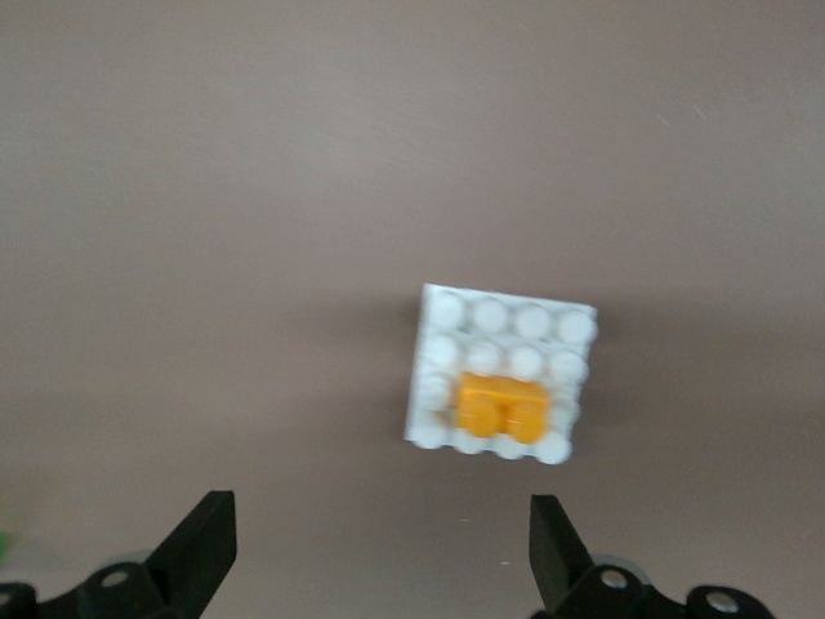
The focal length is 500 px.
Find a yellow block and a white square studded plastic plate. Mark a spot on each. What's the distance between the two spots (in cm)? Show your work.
Yellow block: at (494, 405), depth ≈ 35.0 cm
White square studded plastic plate: at (480, 332), depth ≈ 37.5 cm
Offset across the image ≈ 5.1 cm
Depth offset = 37.5 - 35.0 = 2.5 cm
Total distance = sqrt(offset across the image^2 + depth offset^2) = sqrt(5.1^2 + 2.5^2) = 5.7 cm
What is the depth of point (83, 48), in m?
0.347
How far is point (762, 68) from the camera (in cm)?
34.7
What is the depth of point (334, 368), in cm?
39.7
